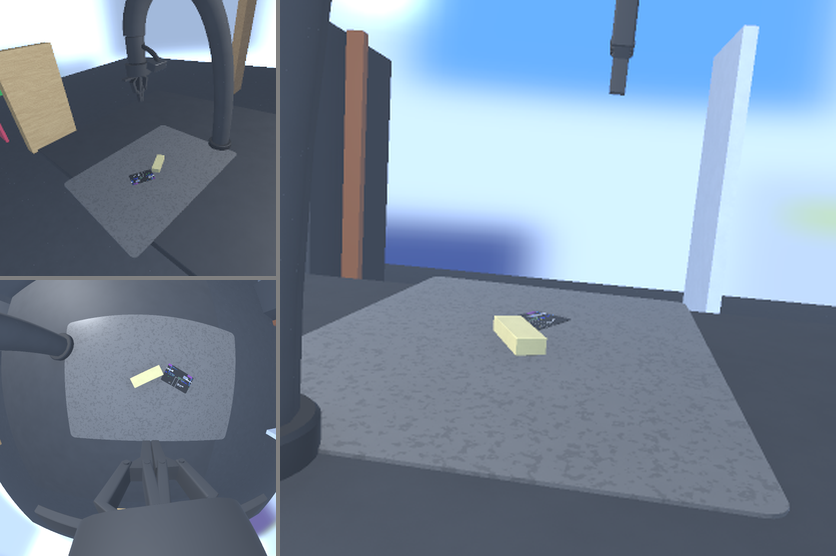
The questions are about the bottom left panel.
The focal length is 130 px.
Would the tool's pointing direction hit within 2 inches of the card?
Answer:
no
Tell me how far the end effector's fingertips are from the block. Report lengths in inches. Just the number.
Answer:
9.4
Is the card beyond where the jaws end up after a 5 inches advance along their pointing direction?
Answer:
yes
